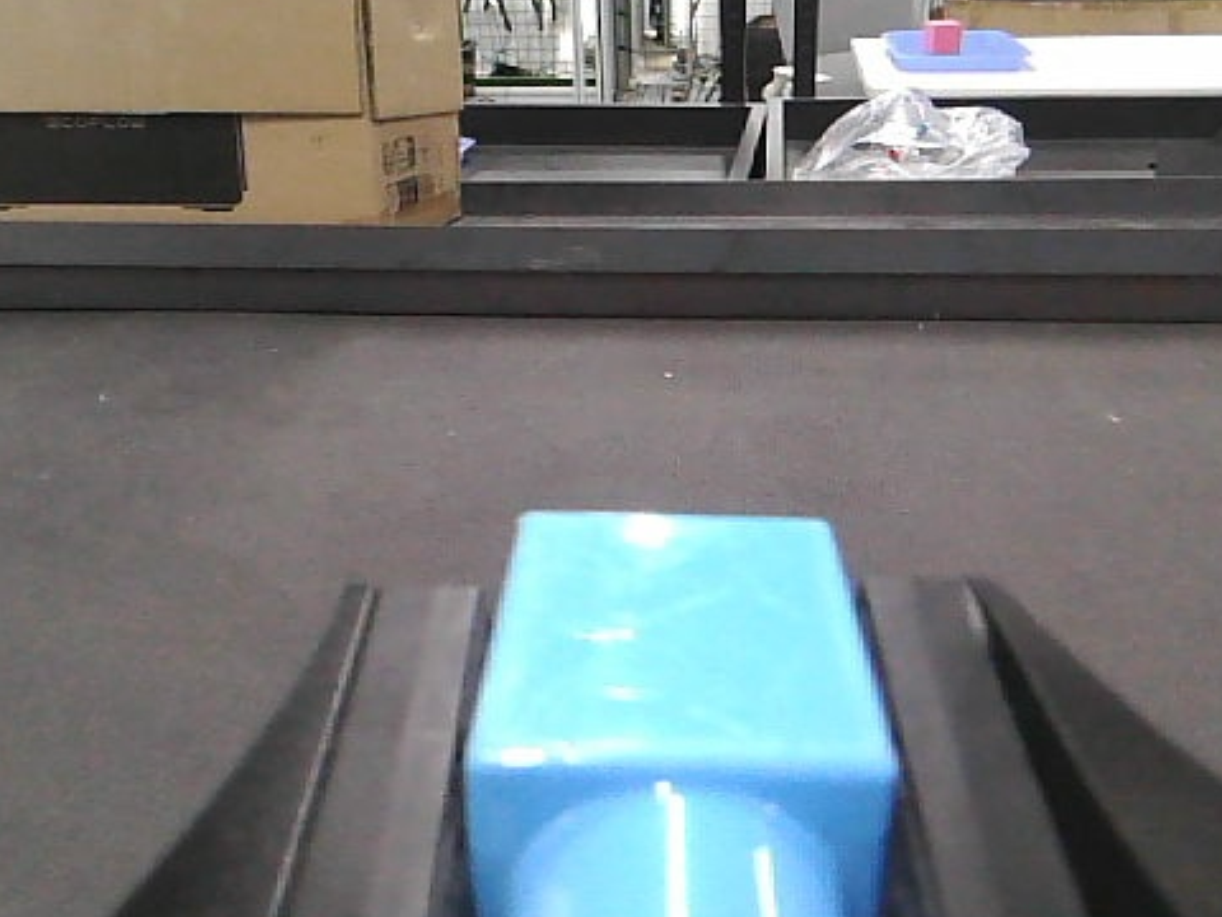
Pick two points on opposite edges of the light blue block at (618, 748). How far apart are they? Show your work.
Real size ≈ 2.9 cm
Opposite edges: (467, 748), (899, 748)
Size in pixels = 899 - 467 = 432 px
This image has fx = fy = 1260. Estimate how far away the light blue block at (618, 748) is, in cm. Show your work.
Depth = focal length × real size / size in pixels = 1260 × 2.9 / 432 = 8.5 cm
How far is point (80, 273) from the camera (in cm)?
102.5
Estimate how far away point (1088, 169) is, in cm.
167.8
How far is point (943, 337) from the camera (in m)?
0.938
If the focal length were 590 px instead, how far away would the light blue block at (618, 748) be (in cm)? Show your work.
Depth = focal length × real size / size in pixels = 590 × 2.9 / 432 = 4.0 cm
